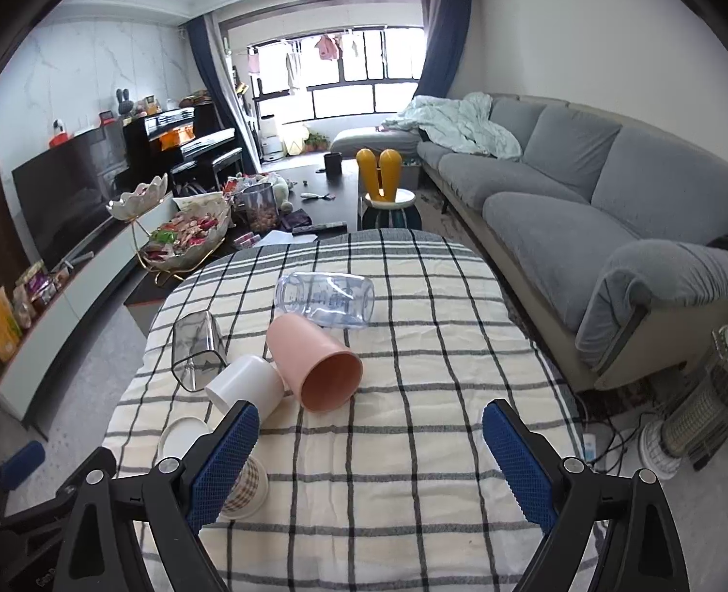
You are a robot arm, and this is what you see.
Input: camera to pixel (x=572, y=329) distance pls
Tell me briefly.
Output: The distance between the lens and pixel (x=572, y=329) is 0.581m.
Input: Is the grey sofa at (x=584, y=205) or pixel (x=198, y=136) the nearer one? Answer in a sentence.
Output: When the grey sofa at (x=584, y=205) and pixel (x=198, y=136) are compared by distance to the camera, the closer is the grey sofa at (x=584, y=205).
